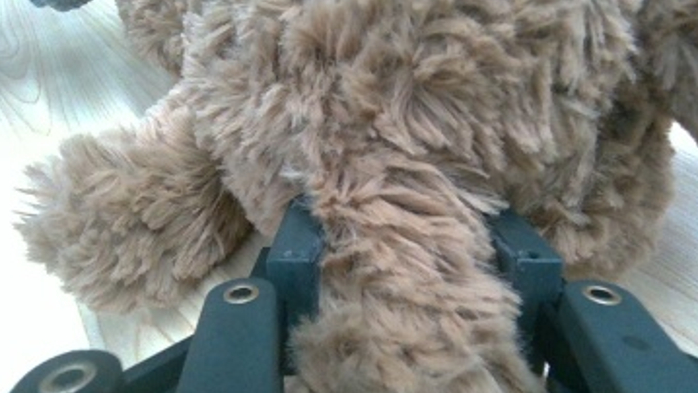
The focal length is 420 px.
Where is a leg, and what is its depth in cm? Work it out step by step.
Location: (137, 222)
Edge pixels: (84, 136), (172, 301)
Size in pixels = √((172 − 84)² + (301 − 136)²) = 187 px
Actual size ≈ 5.9 cm
Distance = focal length × actual size / size in pixels = 420 × 5.9 / 187 = 13.3 cm
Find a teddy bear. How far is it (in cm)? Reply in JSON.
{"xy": [430, 98], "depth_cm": 7.8}
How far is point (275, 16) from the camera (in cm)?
8.0
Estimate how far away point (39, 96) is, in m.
0.25
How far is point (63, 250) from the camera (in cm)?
11.7
